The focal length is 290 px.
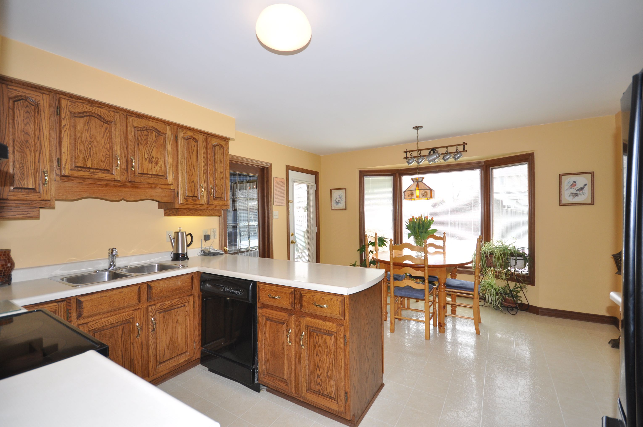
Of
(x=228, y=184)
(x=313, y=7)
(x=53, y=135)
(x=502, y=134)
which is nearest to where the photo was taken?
(x=313, y=7)

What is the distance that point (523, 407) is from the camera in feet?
6.49

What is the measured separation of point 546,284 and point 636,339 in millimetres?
4141

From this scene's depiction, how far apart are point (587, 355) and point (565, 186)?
198 centimetres

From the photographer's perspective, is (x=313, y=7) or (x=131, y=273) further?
(x=131, y=273)

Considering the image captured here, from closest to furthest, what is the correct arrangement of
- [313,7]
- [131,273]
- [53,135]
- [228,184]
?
[313,7], [53,135], [131,273], [228,184]

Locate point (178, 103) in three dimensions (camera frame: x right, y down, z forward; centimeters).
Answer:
(-137, -106, 277)

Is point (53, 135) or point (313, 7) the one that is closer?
point (313, 7)

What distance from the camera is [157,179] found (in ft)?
8.50

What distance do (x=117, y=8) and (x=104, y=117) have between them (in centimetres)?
97

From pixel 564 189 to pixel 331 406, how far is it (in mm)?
3778

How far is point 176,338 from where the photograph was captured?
7.89ft

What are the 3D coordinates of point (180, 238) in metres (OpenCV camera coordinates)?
(-1.41, 0.25, 2.88)

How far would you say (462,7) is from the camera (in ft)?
5.19

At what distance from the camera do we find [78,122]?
2100mm

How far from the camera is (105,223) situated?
2494 mm

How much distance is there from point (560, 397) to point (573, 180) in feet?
8.77

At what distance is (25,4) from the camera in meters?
1.52

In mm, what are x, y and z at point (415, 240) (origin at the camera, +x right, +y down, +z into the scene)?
(1158, 330, 3543)

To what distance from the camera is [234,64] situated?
2.17 metres

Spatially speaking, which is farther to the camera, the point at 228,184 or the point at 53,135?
the point at 228,184

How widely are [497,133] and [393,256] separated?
2.41 m

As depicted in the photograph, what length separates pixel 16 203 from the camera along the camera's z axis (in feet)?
6.07
